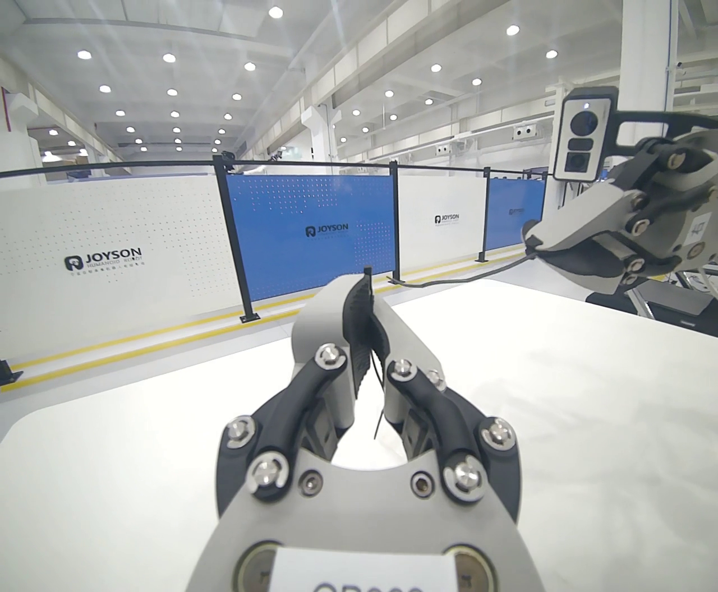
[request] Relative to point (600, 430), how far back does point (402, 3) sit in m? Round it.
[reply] About 3.3 m.
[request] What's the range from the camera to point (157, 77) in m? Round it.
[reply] About 3.9 m.
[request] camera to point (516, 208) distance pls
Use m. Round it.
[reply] About 3.4 m.
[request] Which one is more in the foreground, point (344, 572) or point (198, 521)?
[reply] Point (344, 572).
